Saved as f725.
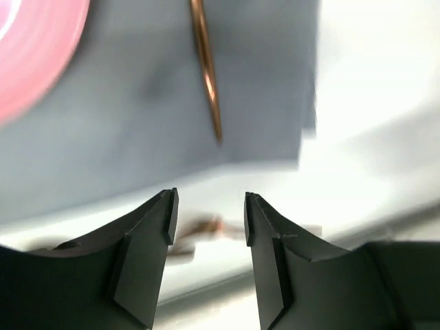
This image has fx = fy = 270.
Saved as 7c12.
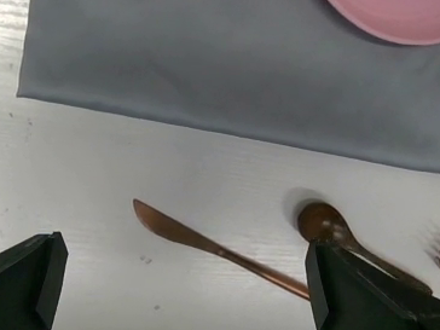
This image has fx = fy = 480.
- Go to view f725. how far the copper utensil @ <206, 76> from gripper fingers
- Estimated at 8.5 centimeters.
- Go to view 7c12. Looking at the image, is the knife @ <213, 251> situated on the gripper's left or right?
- I'd say right.
